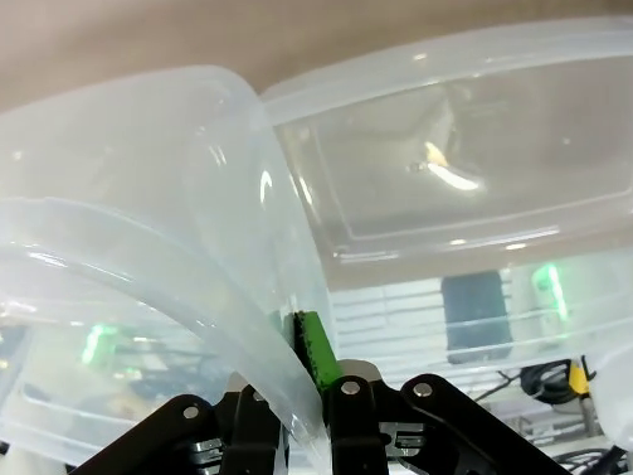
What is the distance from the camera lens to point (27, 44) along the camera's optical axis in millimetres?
264

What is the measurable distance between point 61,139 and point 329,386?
0.286m

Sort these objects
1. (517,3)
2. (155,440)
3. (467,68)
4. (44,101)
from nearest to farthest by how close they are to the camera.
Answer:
(155,440) → (517,3) → (467,68) → (44,101)

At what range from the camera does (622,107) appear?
256 millimetres

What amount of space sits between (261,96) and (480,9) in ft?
0.484

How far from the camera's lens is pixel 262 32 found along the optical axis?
256mm

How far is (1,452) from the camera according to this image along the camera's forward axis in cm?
50.4

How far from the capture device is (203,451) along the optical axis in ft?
0.325

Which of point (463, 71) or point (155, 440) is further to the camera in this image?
point (463, 71)

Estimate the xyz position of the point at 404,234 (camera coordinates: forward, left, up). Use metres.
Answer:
(0.349, -0.068, 0.002)

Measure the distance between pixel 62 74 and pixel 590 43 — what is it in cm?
35.9

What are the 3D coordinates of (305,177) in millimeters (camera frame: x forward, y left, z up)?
(324, 8, 43)

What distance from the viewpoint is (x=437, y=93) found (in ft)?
0.891

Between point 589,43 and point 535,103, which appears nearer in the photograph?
point 589,43

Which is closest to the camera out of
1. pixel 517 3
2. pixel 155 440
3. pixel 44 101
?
pixel 155 440

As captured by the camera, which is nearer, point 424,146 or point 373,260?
point 424,146

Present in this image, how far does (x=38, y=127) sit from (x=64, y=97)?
35 millimetres

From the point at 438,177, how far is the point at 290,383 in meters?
0.237

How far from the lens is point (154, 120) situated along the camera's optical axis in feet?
0.922

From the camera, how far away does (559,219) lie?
0.323 m

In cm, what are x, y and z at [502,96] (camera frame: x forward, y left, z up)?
(26.6, -12.0, 8.9)

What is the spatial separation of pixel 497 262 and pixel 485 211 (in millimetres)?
56

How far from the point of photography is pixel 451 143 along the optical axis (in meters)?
0.293
